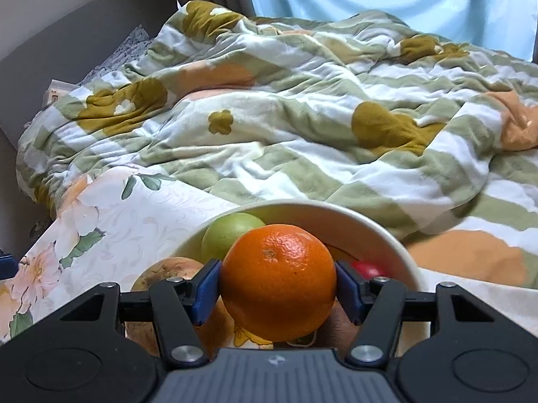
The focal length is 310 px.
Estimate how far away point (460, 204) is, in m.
0.41
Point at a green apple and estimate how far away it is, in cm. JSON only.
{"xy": [222, 233], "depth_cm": 19.7}
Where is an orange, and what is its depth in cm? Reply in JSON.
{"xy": [276, 278], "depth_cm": 11.1}
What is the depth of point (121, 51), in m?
1.12
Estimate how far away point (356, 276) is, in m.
0.11
